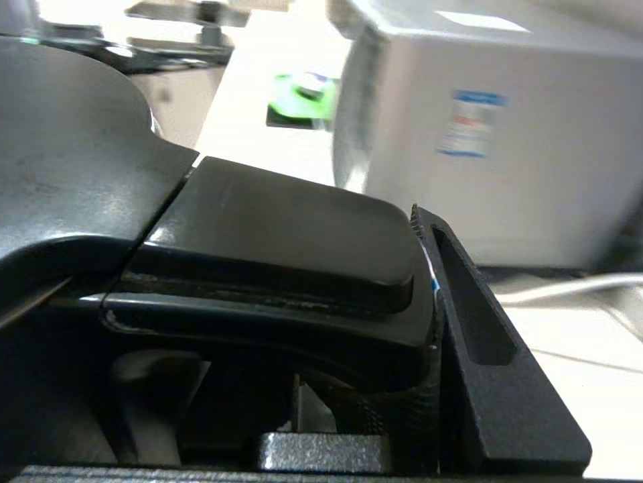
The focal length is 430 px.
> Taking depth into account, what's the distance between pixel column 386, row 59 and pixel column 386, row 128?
About 63 millimeters, straight-line.
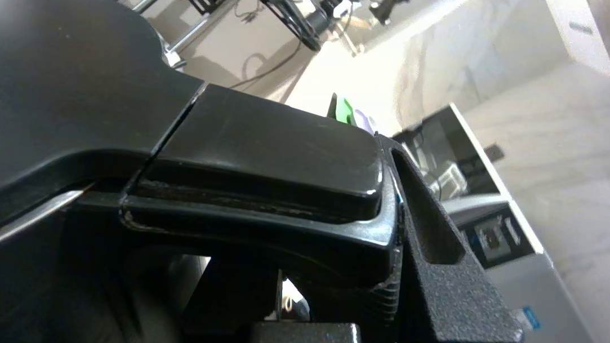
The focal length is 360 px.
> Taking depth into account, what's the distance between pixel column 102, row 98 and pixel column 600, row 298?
About 852 millimeters, straight-line.
